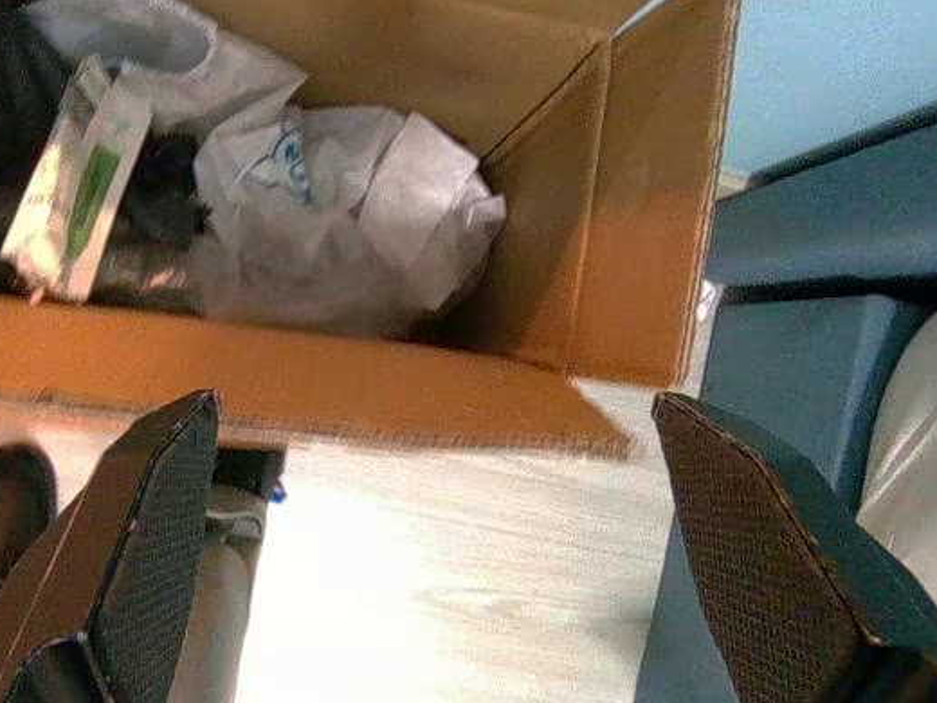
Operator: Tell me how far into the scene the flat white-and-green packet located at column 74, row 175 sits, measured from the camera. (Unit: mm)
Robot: 378
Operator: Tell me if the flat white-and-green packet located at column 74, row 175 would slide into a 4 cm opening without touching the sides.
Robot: No
